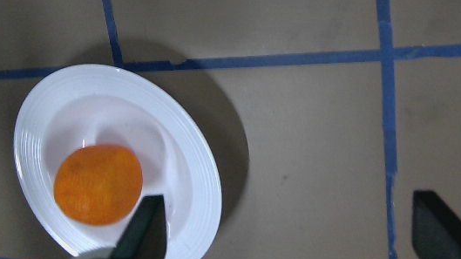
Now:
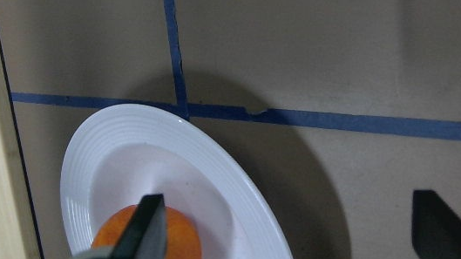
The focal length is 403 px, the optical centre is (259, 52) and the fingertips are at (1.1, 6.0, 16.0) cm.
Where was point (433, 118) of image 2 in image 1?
[290, 52]
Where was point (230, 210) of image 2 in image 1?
[162, 137]
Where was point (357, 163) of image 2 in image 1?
[248, 88]
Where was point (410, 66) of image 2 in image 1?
[276, 22]
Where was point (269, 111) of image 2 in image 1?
[187, 61]
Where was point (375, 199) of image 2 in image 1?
[260, 109]
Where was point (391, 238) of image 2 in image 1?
[272, 134]
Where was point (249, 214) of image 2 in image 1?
[181, 131]
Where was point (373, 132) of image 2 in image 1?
[257, 66]
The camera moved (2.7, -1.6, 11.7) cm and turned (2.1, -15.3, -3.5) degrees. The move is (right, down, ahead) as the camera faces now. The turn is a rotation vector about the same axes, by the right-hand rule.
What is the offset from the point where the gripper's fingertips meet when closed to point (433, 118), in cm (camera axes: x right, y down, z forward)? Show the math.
Same point in image 1: (290, 52)
Lens distortion: small
With the camera's turn undone = (290, 52) rotated by (-2.1, 15.3, 3.5) degrees = (403, 73)
Shift in y = 73 - 118 = -45 px
Pixels from centre = 73 - 52 = 21 px
Depth = (focal length * move down - pixels from centre * move ahead) / shift = (403 * (-1.6) - 21 * 11.7) / (-45) = (-644.8 - 245.7) / (-45) = -890.5 / (-45) = 19.8 cm
Right of the camera = (x - centre x) * depth / focal length = (433 - 259) * 19.8 / 403 = 8.5 cm
Down from the camera = (y - centre y) * depth / focal length = (118 - 52) * 19.8 / 403 = 3.2 cm
Offset = (right, down, depth) - fingertips = (8.5, 3.2, 19.8) - (1.1, 6.0, 16.0) = (7.4, -2.8, 3.8) cm
Between the fingers? no
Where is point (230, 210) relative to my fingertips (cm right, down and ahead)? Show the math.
Same point in image 1: (162, 137)
Lens distortion: small
With the camera's turn undone = (162, 137) rotated by (-2.1, 15.3, 3.5) degrees = (266, 147)
Shift in y = 147 - 210 = -63 px
Pixels from centre = 147 - 52 = 95 px
Depth = (focal length * move down - pixels from centre * move ahead) / shift = (403 * (-1.6) - 95 * 11.7) / (-63) = (-644.8 - 1111.5) / (-63) = -1756.3 / (-63) = 27.9 cm
Right of the camera = (x - centre x) * depth / focal length = (230 - 259) * 27.9 / 403 = -2.0 cm
Down from the camera = (y - centre y) * depth / focal length = (210 - 52) * 27.9 / 403 = 10.9 cm
Offset = (right, down, depth) - fingertips = (-2.0, 10.9, 27.9) - (1.1, 6.0, 16.0) = (-3.1, 4.9, 11.9) cm
Between the fingers? no
